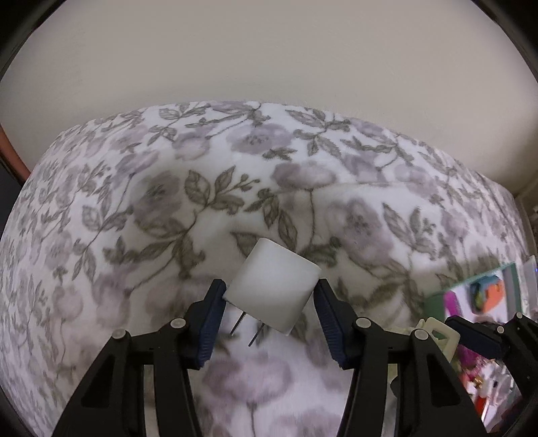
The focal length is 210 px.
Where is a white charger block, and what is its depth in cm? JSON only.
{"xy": [273, 284], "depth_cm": 10.5}
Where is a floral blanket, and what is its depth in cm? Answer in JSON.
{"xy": [139, 207], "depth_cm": 18.7}
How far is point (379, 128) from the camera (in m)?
0.26
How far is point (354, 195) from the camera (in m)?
0.20
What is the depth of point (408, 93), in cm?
20.9
